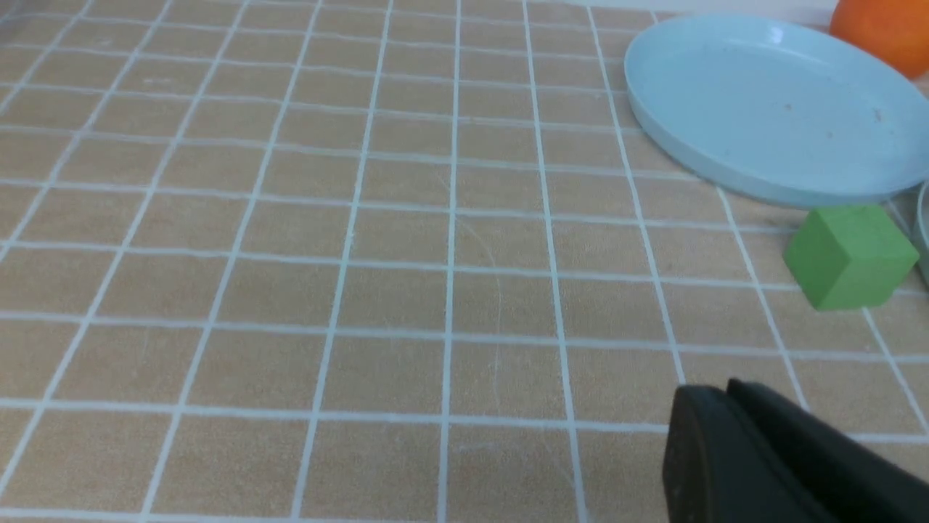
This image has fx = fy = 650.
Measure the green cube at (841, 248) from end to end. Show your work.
True size ≈ 5.3 cm
Endpoints: (811, 211), (884, 302)
Size in the image = sqrt((884 - 811)^2 + (302 - 211)^2) = 117 px
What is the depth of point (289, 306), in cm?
25.5
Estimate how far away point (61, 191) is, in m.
0.284
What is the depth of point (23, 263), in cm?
25.4
